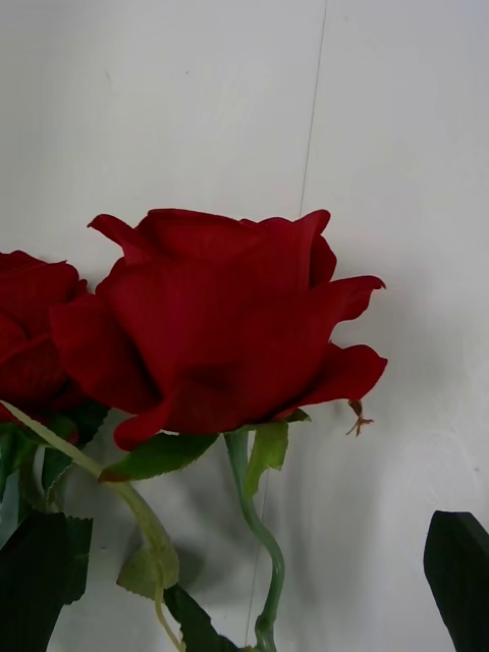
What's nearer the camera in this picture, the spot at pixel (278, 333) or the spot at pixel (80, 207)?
The spot at pixel (278, 333).
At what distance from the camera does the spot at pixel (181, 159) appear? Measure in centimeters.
16.3 cm.
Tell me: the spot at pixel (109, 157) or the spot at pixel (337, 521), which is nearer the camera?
The spot at pixel (337, 521).
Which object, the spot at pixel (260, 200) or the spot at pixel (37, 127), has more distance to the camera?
The spot at pixel (37, 127).
